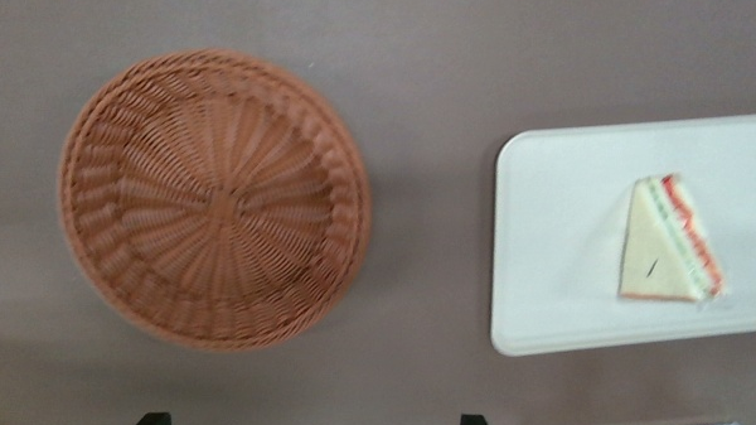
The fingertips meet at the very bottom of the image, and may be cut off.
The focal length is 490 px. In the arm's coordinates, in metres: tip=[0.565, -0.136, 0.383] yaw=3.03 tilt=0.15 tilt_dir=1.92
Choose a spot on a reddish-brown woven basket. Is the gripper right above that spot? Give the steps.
Reddish-brown woven basket: pixel (214, 177)
Going straight down, the gripper lands at: (317, 210)
Offset right in the picture: about -0.102 m
Offset up in the picture: about 0.038 m
Picture right, in the arm's axes = (cos(yaw), sin(yaw)) = (cos(3.03), sin(3.03)) = (-0.994, 0.111)
Picture up, in the arm's axes = (-sin(yaw), cos(yaw)) = (-0.111, -0.994)
Move = offset right * picture right + offset up * picture up = -0.102 * (-0.994, 0.111) + 0.038 * (-0.111, -0.994) = (0.097, -0.049) m
New position = tip + move = (0.565, -0.136) + (0.097, -0.049) = (0.662, -0.185) m
Length of the move = sqrt(0.097^2 + (-0.049)^2) = 0.109 m
Lined up (within 0.02 m)? 0.109 >= 0.02, so no
